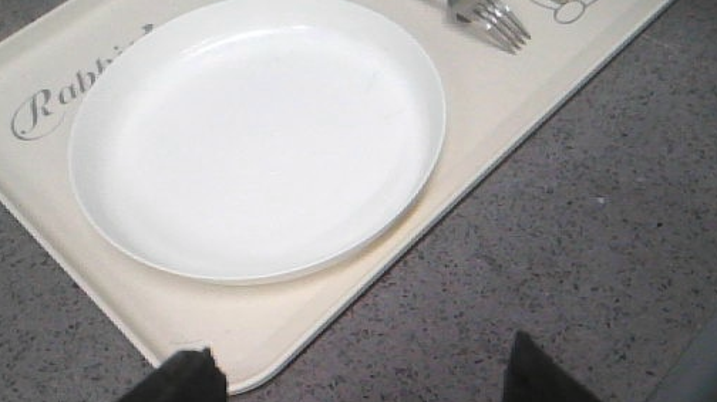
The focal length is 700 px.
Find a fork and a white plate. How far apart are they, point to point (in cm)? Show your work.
Fork: at (477, 6), depth ~ 38.6 cm
White plate: at (265, 131), depth ~ 36.0 cm
Difference across the image ~ 13.5 cm
Depth difference = 38.6 - 36.0 = 2.6 cm
Straight-line distance = sqrt(difference across the image**2 + depth difference**2) = sqrt(13.5**2 + 2.6**2) = 13.7 cm
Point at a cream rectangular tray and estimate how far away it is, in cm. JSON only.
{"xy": [2, 110], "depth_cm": 38.7}
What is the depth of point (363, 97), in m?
0.366
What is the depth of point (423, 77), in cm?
35.6
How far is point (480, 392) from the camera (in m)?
0.280
